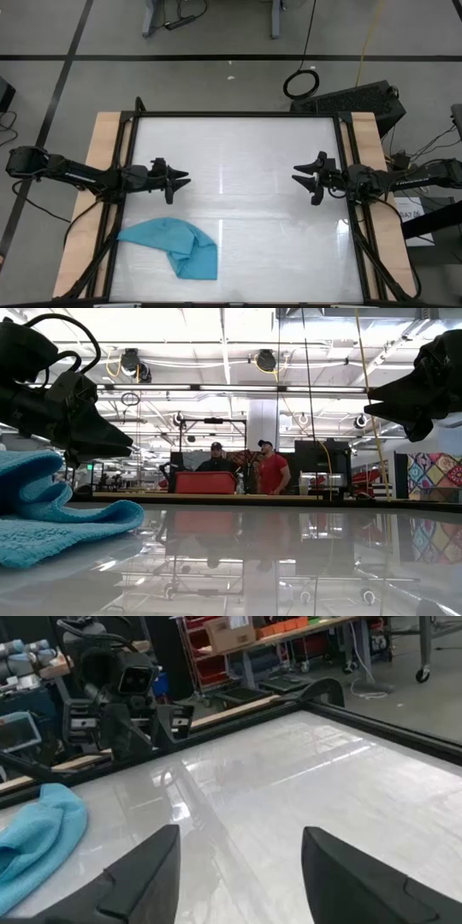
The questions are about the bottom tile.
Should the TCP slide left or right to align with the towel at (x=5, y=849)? Confirmed: left.
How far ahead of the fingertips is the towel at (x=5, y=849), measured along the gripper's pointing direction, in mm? 307 mm from the fingertips.
